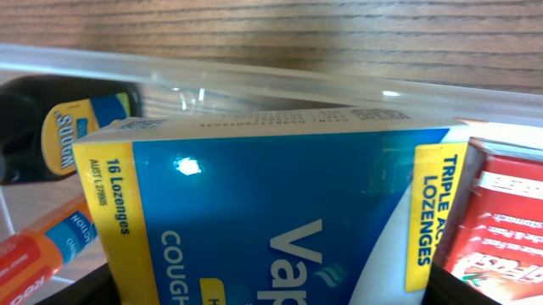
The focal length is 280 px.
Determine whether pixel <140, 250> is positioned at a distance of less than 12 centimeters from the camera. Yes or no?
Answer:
Yes
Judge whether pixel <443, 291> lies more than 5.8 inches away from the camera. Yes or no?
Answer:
No
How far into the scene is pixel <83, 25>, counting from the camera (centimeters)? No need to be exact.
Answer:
Approx. 17 centimeters
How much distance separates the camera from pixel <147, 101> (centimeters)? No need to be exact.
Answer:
Approx. 18 centimeters
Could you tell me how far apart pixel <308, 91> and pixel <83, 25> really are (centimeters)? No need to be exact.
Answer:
Approx. 15 centimeters
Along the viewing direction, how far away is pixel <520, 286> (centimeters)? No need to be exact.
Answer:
Approx. 10 centimeters
